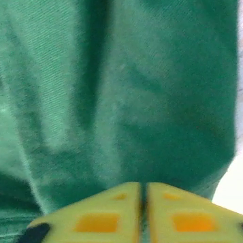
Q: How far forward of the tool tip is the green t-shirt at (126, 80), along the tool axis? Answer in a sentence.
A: To be level with the green t-shirt at (126, 80), the gripper must still advance 2.6 centimeters.
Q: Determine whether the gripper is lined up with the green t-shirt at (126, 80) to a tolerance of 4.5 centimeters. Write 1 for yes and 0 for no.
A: 1
